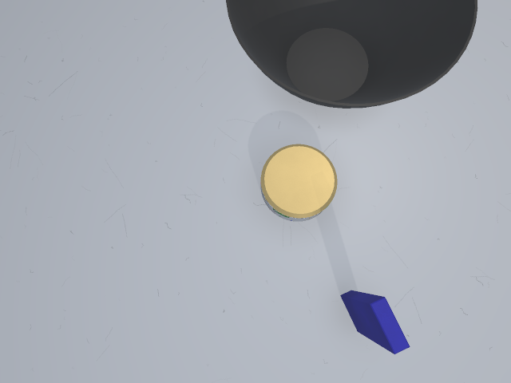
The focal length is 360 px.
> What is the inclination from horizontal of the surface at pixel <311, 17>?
59°.
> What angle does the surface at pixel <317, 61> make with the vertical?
90°.
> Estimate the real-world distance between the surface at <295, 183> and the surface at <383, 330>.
17.1 centimetres.
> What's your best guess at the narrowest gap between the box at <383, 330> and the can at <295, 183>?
9.0 centimetres.
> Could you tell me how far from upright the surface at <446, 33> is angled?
25°.
